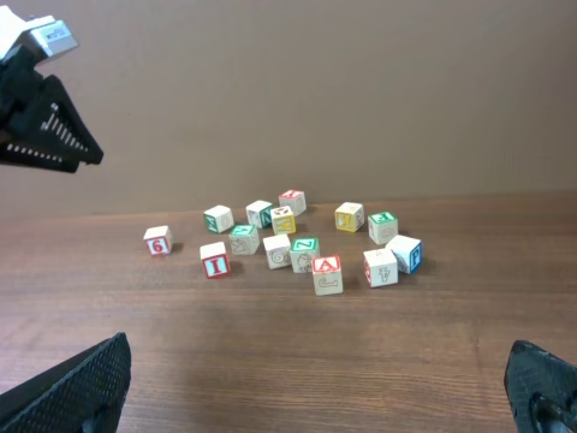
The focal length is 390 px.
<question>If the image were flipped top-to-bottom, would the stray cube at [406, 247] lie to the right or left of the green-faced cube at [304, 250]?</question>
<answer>Right</answer>
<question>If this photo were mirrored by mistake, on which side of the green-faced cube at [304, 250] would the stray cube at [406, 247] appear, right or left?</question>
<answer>Left</answer>
